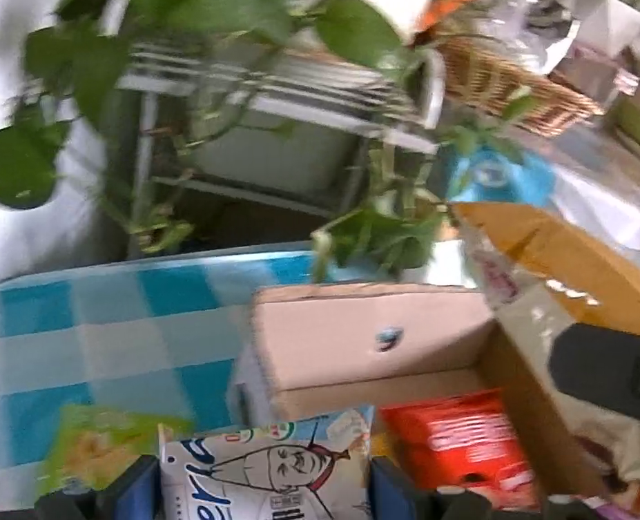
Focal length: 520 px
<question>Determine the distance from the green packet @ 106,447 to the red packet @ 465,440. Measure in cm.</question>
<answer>19.7 centimeters</answer>
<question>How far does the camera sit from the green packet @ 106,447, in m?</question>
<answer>0.239 meters</answer>
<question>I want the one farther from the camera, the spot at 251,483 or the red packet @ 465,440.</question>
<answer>The red packet @ 465,440</answer>
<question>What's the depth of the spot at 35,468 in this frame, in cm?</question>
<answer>22.7 centimeters</answer>
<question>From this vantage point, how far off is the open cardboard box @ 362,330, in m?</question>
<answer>0.300 meters</answer>
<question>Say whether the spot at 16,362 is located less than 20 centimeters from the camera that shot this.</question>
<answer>No</answer>
